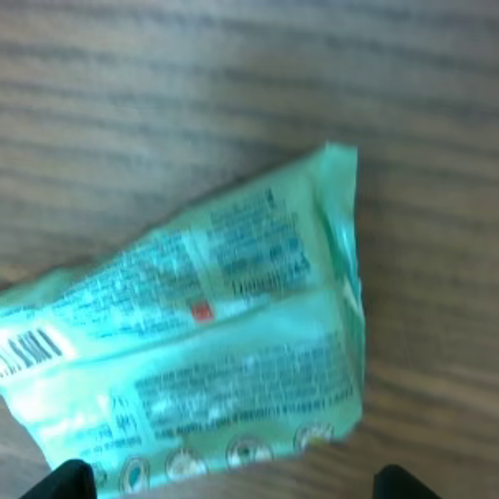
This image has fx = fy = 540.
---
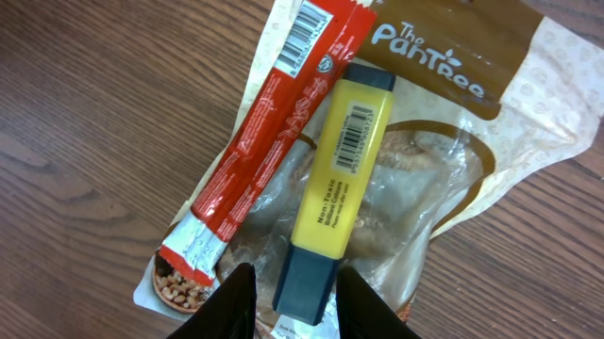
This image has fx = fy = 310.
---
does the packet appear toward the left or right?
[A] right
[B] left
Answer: A
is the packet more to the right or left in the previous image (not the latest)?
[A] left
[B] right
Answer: A
